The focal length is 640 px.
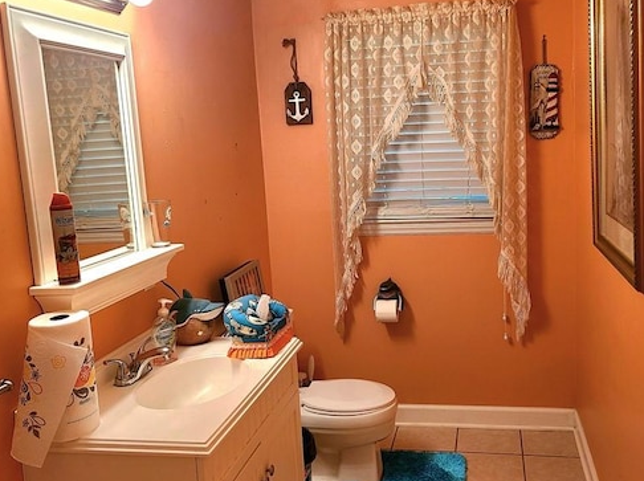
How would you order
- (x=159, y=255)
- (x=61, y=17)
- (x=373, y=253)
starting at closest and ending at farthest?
(x=61, y=17), (x=159, y=255), (x=373, y=253)

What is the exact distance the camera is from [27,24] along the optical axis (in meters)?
1.65

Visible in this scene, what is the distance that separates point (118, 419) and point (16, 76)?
910 mm

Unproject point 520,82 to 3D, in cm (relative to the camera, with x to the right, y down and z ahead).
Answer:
(90, -72, 288)

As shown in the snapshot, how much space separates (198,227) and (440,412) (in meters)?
1.65

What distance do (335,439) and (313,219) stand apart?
1.11 m

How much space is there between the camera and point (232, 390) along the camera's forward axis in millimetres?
1879

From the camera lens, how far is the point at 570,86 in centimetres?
289

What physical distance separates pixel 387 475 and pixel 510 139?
1.62 meters

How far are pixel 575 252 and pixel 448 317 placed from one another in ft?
2.29

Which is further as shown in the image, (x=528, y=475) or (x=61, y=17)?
(x=528, y=475)

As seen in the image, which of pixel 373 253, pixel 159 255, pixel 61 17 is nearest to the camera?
pixel 61 17

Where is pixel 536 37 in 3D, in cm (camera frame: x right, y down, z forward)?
(99, -94, 291)

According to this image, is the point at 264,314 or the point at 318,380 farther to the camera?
the point at 318,380

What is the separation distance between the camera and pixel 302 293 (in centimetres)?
342

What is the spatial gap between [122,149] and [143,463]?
3.21 feet

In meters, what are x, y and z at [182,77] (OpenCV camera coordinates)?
(-0.54, -0.63, 2.49)

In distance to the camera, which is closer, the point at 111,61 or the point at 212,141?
the point at 111,61

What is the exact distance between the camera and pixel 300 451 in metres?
2.32

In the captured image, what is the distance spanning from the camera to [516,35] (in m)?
2.85

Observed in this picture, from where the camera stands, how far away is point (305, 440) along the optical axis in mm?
2576

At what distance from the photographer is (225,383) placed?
211 centimetres

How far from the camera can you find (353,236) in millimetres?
3190
